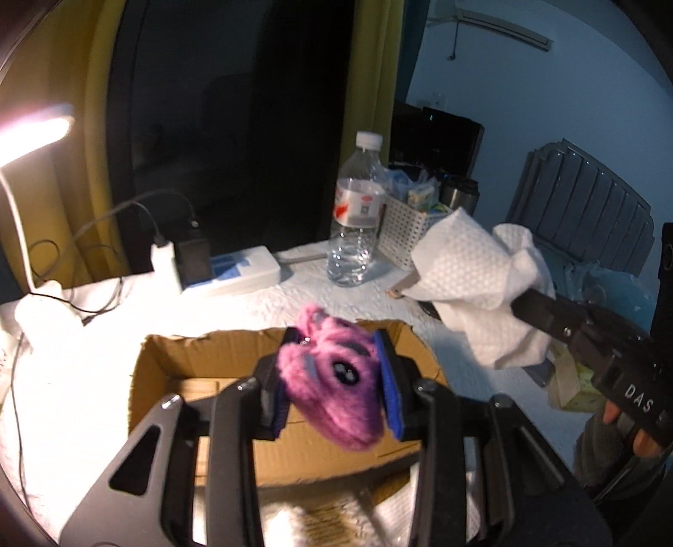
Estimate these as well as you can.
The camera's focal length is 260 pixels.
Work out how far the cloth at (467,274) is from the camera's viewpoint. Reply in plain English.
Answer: Along the camera's viewing axis, the cloth at (467,274) is 12.5 centimeters out.
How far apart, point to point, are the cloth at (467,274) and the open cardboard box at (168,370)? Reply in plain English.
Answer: As the crow flies, the cloth at (467,274) to the open cardboard box at (168,370) is 27.1 centimeters.
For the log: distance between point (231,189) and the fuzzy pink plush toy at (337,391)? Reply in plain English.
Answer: The segment joining point (231,189) and the fuzzy pink plush toy at (337,391) has a length of 78.5 centimeters.
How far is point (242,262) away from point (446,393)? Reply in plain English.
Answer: Between point (242,262) and point (446,393), the distance is 34.6 centimeters.
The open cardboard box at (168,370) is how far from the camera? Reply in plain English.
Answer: Judging by eye, the open cardboard box at (168,370) is 20.7 centimeters from the camera.
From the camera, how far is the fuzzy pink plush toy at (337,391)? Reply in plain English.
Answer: From where the picture was taken, the fuzzy pink plush toy at (337,391) is about 8.1 centimeters away.
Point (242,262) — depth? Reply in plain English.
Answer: Point (242,262) lies at roughly 36.6 centimeters from the camera.
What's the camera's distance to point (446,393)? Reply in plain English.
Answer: Seen from the camera, point (446,393) lies at a depth of 7.2 centimeters.
